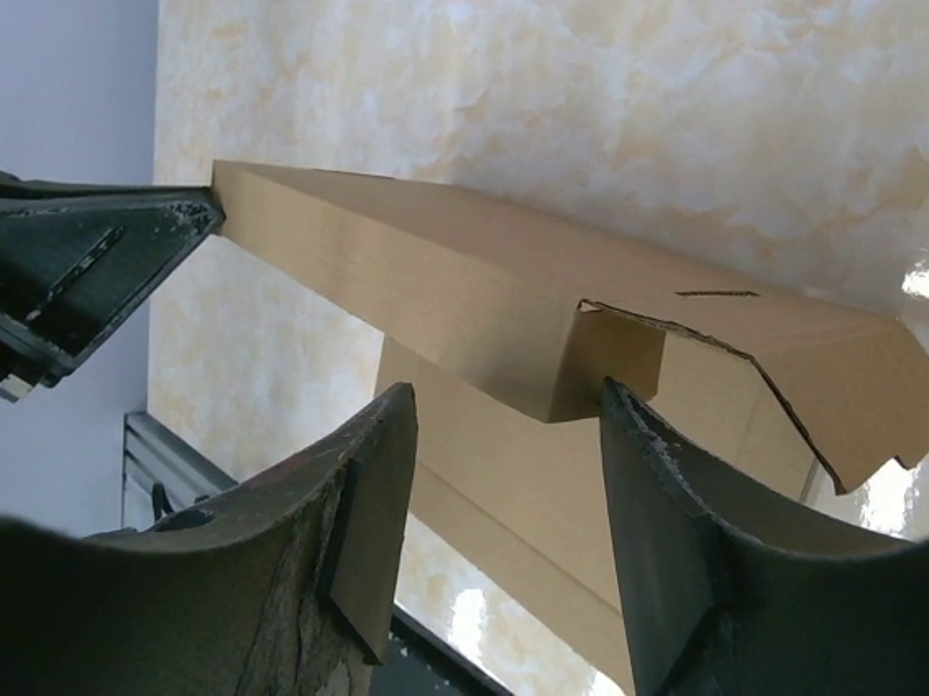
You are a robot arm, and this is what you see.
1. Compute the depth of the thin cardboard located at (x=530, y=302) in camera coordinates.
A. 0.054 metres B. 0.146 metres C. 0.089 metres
B.
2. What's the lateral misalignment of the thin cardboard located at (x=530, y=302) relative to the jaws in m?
0.005 metres right.
